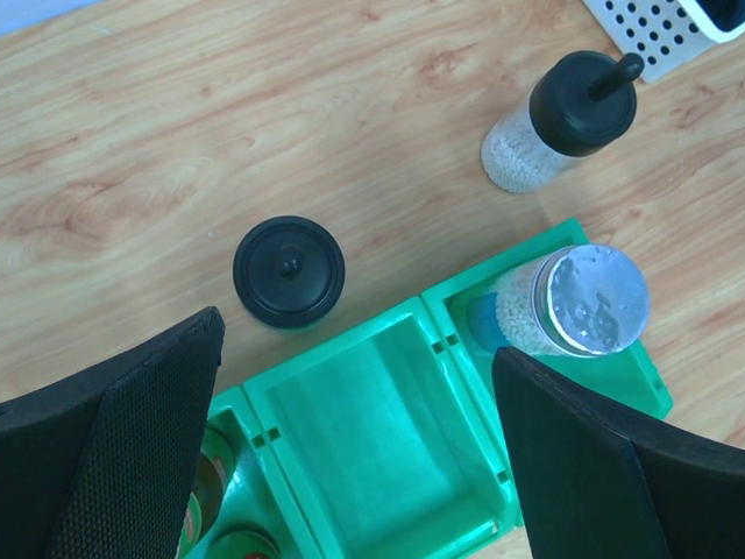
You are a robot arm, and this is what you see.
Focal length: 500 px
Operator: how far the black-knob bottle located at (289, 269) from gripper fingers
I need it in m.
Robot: Distance is 0.130 m.
